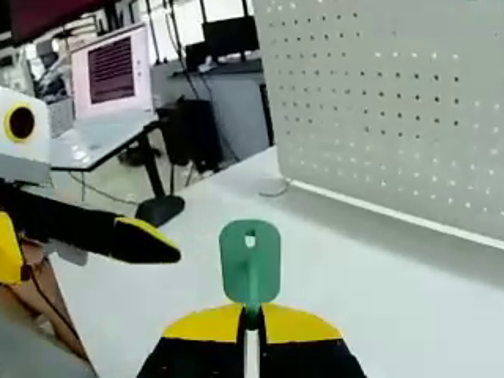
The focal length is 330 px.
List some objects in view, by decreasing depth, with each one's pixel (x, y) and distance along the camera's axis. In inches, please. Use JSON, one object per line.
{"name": "black computer monitor", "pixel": [237, 35], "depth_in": 115.4}
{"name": "black computer monitor", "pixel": [196, 54], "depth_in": 114.2}
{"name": "large display screen", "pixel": [111, 74], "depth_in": 32.3}

